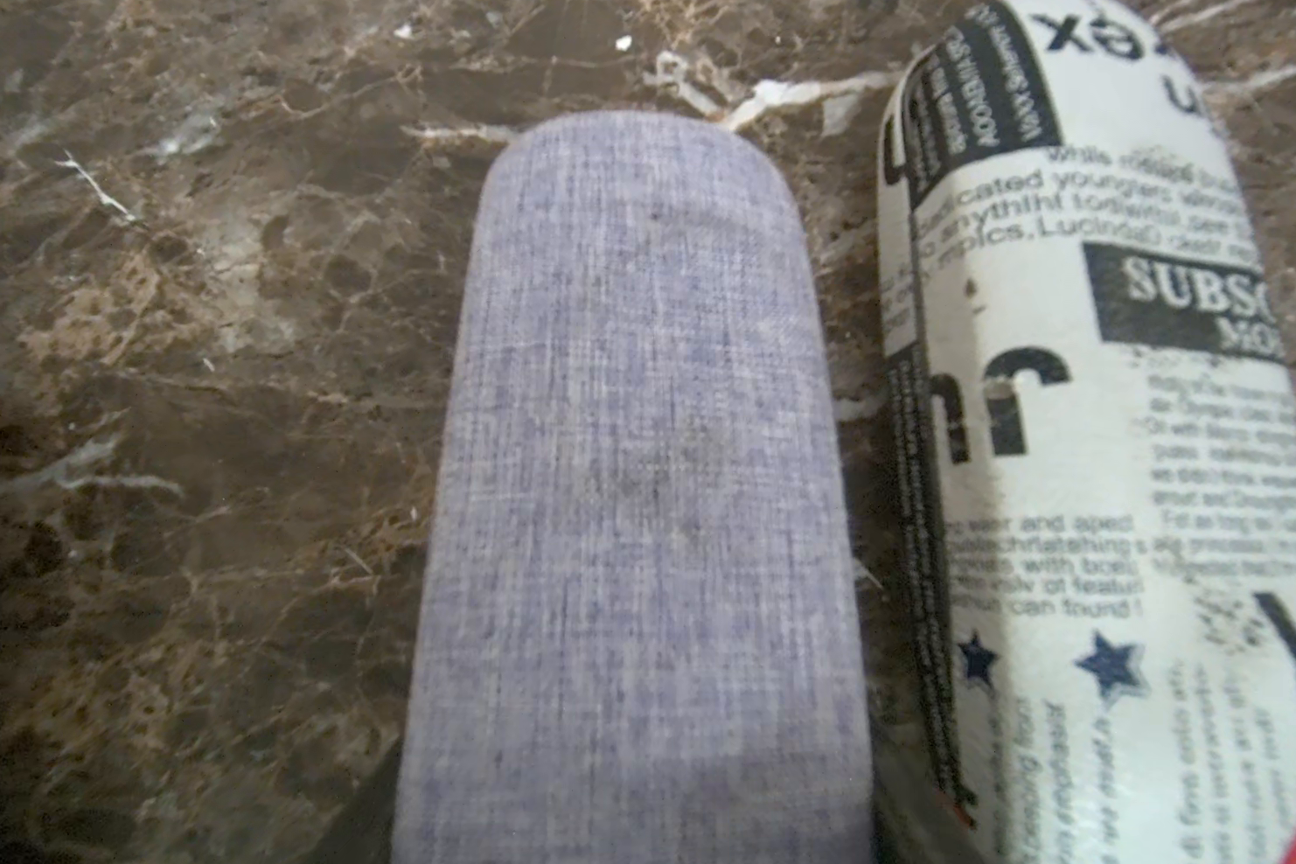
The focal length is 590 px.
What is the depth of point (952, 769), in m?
0.092
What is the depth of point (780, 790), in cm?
6.9
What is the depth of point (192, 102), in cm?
14.2
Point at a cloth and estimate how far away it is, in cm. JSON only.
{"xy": [637, 772], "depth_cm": 6.6}
